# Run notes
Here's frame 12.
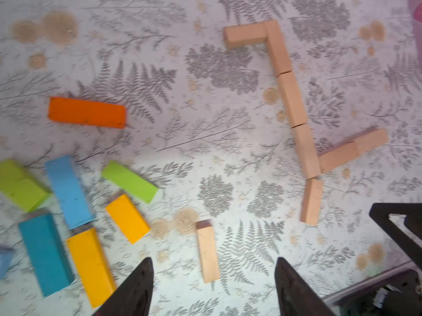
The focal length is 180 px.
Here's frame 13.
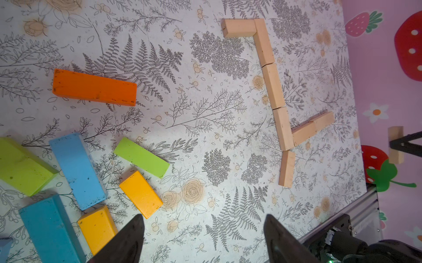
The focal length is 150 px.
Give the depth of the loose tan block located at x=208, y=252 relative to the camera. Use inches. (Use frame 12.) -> Maybe 10.3 inches.
